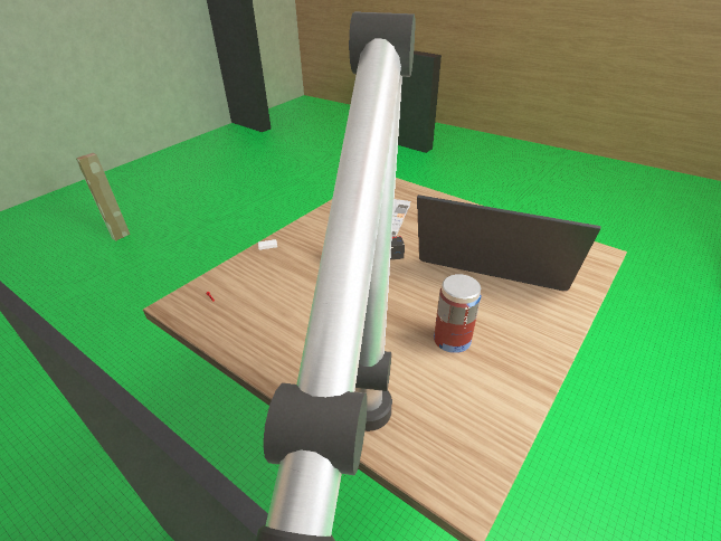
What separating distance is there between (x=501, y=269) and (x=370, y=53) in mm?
643

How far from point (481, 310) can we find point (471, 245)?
5.67 inches

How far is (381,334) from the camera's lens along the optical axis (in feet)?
2.00

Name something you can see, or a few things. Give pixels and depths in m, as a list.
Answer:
- laptop (503, 241): 0.895 m
- jar (456, 313): 0.750 m

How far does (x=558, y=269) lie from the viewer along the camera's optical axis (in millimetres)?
906

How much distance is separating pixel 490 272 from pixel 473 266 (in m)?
0.04

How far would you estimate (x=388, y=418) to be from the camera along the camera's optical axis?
2.267ft

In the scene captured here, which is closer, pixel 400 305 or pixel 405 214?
pixel 400 305

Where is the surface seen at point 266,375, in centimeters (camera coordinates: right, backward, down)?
(-17.0, -78.5, 19.1)

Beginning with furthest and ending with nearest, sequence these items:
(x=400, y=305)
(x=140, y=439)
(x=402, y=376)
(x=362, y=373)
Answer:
(x=400, y=305)
(x=402, y=376)
(x=362, y=373)
(x=140, y=439)

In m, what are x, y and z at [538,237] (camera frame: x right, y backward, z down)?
(0.355, -0.849, -0.065)

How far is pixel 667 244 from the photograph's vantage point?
2.42m

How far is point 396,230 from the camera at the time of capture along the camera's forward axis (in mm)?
1152

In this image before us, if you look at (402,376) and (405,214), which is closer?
(402,376)

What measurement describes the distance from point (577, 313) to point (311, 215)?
0.74 m

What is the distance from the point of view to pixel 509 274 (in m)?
0.98

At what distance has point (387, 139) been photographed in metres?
0.42

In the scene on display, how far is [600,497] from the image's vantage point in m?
1.29
